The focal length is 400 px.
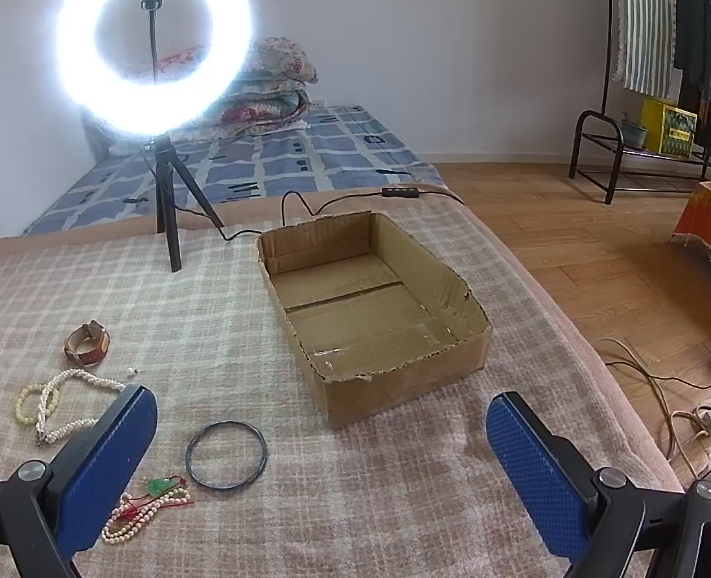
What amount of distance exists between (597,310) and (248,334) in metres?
0.970

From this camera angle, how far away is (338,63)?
1554 mm

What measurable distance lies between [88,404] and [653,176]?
9.264 ft

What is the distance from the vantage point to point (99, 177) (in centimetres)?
99.6

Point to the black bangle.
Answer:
(226, 454)

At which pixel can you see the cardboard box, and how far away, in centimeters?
(374, 315), 44.9 centimeters

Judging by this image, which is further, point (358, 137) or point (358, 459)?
point (358, 137)

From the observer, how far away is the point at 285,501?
0.274m

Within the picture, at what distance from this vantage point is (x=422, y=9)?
1449 millimetres

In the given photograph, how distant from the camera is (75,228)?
65.2 cm

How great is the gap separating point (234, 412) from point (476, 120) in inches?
74.68

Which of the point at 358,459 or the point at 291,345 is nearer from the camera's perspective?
the point at 358,459

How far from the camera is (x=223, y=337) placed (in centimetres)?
42.1

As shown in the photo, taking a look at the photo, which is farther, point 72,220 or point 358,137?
point 358,137

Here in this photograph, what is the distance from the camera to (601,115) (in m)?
1.474

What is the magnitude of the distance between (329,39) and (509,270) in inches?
57.64

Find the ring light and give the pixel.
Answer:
(153, 36)

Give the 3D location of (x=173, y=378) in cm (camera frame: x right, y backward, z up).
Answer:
(-18.4, -37.1, -9.3)

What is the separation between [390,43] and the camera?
153.2 cm

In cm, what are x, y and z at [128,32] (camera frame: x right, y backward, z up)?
(-93.9, -122.4, 108.6)
